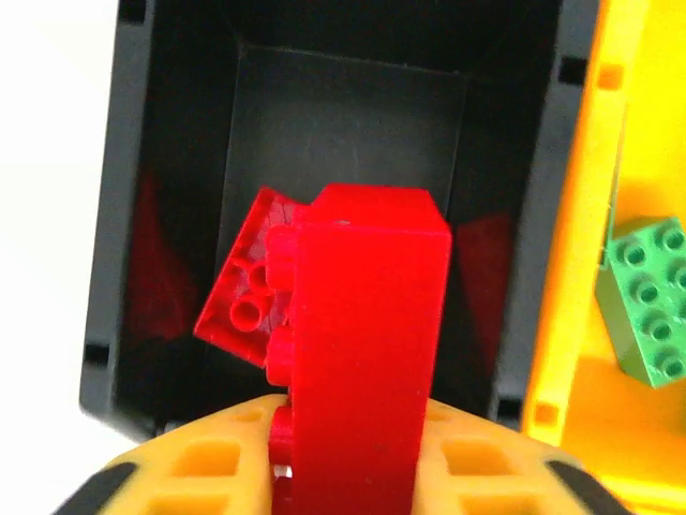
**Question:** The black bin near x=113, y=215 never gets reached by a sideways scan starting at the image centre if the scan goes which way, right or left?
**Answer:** Right.

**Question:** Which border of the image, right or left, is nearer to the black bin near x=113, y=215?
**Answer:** Left.

